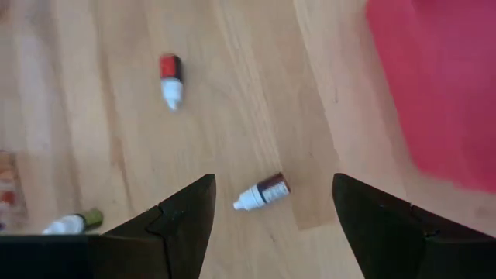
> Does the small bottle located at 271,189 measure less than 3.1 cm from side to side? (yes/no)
Yes
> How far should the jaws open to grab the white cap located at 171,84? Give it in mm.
17 mm
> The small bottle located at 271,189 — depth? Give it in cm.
19.9 cm
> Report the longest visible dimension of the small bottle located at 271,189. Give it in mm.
49 mm
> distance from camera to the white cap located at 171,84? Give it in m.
0.217 m
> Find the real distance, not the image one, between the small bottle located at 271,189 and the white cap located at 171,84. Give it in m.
0.124 m
